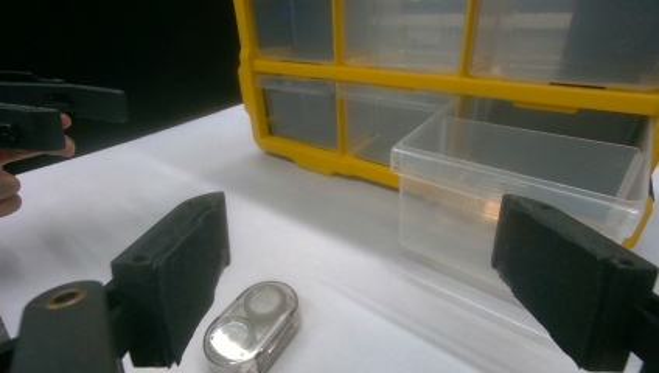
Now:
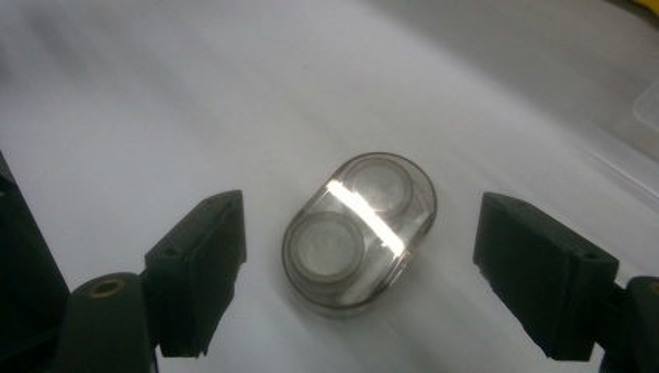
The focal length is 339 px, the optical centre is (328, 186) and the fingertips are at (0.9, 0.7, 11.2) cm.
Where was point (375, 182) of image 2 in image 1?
[263, 298]
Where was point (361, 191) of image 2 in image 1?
[254, 304]
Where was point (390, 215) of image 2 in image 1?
[271, 313]
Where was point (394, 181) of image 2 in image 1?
[274, 295]
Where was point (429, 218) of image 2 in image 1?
[294, 312]
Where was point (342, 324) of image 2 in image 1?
out of view
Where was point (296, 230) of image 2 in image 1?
[213, 330]
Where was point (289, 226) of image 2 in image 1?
[209, 327]
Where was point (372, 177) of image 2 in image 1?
[261, 296]
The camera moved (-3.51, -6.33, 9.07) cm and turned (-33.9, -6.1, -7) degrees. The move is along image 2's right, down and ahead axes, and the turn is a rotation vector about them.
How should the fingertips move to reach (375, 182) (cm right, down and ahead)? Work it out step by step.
Same point in image 1: (263, 298)
Lens distortion: small
With the camera's turn undone = (263, 298) rotated by (33.9, 6.1, 7) degrees = (301, 85)
Shift in y = 85 − 182 = -97 px
Pixels from centre = 85 − 186 = -101 px
Depth = (focal length × move down − pixels from centre × move ahead) / shift = (339 × (-6.33) − (-101) × 9.07) / (-97) = (-2145.87 − (-916.07)) / (-97) = -1229.8 / (-97) = 12.7 cm
Right of the camera = (x − centre x) × depth / focal length = (375 − 328) × 12.7 / 339 = 1.8 cm
Down from the camera = (y − centre y) × depth / focal length = (182 − 186) × 12.7 / 339 = -0.1 cm
From the fingertips = (right, down, depth) − fingertips = (1.8, -0.1, 12.7) − (0.9, 0.7, 11.2) = (0.9, -0.8, 1.5) cm
Between the fingers? no
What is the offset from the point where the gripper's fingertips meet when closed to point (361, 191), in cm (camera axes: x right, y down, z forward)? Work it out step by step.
Same point in image 1: (254, 304)
Lens distortion: small
With the camera's turn undone = (254, 304) rotated by (33.9, 6.1, 7) degrees = (292, 90)
Shift in y = 90 − 191 = -101 px
Pixels from centre = 90 − 186 = -96 px
Depth = (focal length × move down − pixels from centre × move ahead) / shift = (339 × (-6.33) − (-96) × 9.07) / (-101) = (-2145.87 − (-870.72)) / (-101) = -1275.15 / (-101) = 12.6 cm
Right of the camera = (x − centre x) × depth / focal length = (361 − 328) × 12.6 / 339 = 1.2 cm
Down from the camera = (y − centre y) × depth / focal length = (191 − 186) × 12.6 / 339 = 0.2 cm
From the fingertips = (right, down, depth) − fingertips = (1.2, 0.2, 12.6) − (0.9, 0.7, 11.2) = (0.3, -0.5, 1.4) cm
Between the fingers? no
